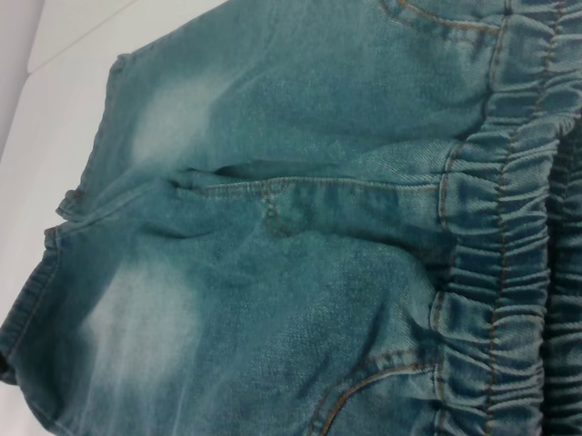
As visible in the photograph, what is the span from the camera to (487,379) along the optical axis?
217mm

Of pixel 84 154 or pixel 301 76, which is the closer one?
pixel 301 76

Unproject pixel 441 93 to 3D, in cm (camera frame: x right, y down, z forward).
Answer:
(6.9, -6.0, 26.5)

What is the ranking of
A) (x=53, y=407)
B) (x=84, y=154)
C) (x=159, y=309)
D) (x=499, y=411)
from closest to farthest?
(x=499, y=411), (x=159, y=309), (x=53, y=407), (x=84, y=154)

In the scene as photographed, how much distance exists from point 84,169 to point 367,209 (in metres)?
0.44

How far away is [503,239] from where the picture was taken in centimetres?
22.3

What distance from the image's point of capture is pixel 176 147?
44.2cm

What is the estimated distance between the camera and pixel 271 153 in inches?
13.49

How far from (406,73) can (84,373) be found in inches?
14.53

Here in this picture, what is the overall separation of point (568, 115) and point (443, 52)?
7.1cm

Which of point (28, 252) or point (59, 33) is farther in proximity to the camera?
point (59, 33)

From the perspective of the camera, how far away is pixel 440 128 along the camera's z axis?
26.3 cm

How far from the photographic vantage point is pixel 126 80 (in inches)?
22.83

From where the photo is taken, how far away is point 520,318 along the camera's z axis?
0.701 ft

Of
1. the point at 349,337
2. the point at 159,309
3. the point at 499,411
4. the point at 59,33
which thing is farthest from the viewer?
the point at 59,33

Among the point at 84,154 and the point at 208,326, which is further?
the point at 84,154

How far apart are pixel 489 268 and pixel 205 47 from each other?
327 mm

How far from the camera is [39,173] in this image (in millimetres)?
732

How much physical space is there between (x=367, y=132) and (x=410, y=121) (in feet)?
0.09

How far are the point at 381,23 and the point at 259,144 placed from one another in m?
0.10

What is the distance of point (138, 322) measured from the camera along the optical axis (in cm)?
42.9

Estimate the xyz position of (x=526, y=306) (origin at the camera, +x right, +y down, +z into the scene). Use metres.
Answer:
(0.088, 0.034, 0.213)

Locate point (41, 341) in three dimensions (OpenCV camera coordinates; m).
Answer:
(-0.243, 0.117, 0.529)
